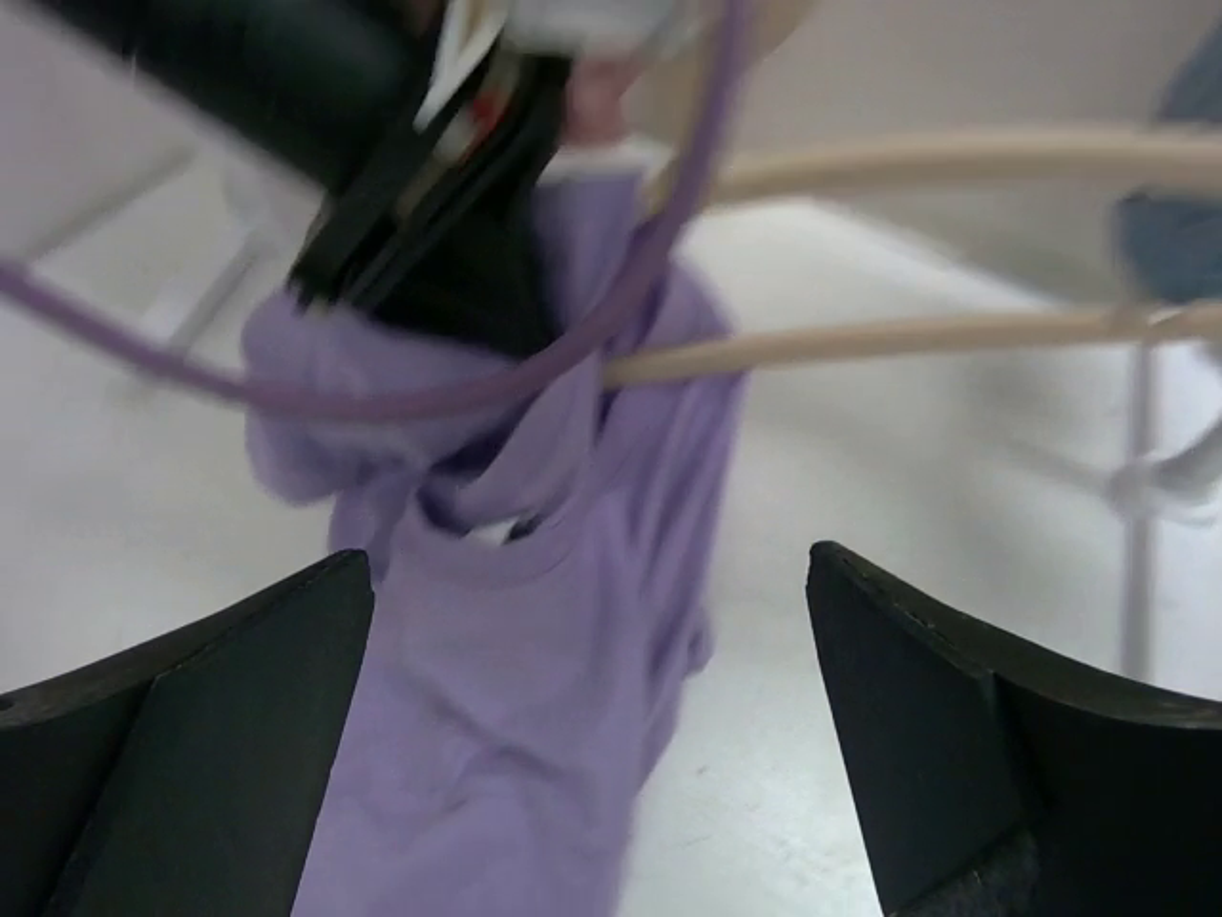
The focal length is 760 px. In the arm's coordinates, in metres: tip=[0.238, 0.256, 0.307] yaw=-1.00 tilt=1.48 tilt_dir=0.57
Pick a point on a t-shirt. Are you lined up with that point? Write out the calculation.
T-shirt: at (516, 726)
Where the gripper would land, going straight down: (602, 805)
Offset right in the image ≈ -0.041 m
Offset up in the image ≈ 0.034 m
Image right, in the arm's axes = (cos(yaw), sin(yaw)) = (cos(-1.00), sin(-1.00)) = (0.540, -0.841)
Image up, in the arm's axes = (-sin(yaw), cos(yaw)) = (0.841, 0.540)
Move = offset right × image right + offset up × image up = -0.041 × (0.540, -0.841) + 0.034 × (0.841, 0.540) = (0.006, 0.053) m
Goal = tip + move = (0.238, 0.256) + (0.006, 0.053) = (0.244, 0.309) m
Distance to move = √(0.006² + 0.053²) = 0.053 m
Lined up (within 0.02 m)? 0.053 ≥ 0.02, so no
